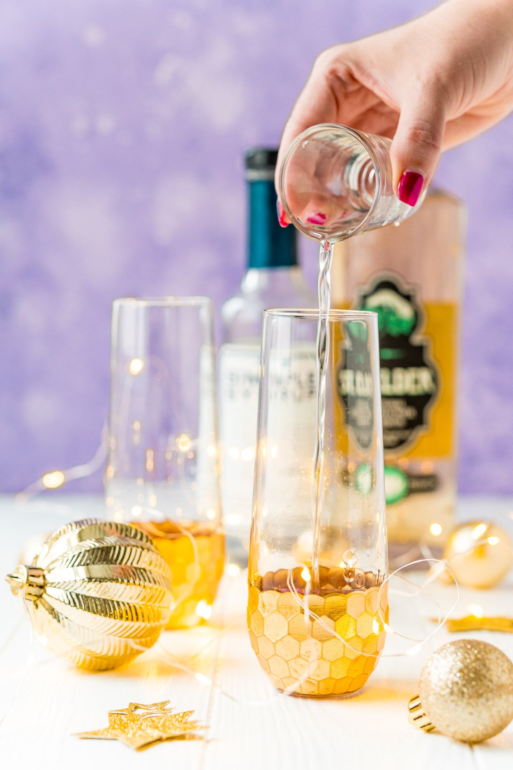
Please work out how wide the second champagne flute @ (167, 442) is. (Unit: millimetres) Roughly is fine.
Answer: 53
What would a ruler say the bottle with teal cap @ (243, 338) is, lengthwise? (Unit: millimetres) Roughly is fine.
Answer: 237
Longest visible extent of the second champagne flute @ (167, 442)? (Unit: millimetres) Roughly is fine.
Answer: 163
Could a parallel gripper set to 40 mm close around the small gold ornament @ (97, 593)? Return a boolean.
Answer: false
